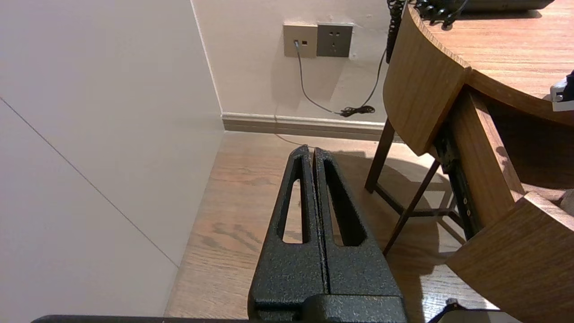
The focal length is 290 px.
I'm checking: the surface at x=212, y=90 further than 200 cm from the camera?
No
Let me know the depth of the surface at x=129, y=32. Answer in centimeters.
48.4
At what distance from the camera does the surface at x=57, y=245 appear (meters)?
0.382
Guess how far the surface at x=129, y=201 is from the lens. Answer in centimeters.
52.8
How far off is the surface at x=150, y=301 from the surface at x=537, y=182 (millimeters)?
709
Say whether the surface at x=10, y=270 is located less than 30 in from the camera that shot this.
Yes
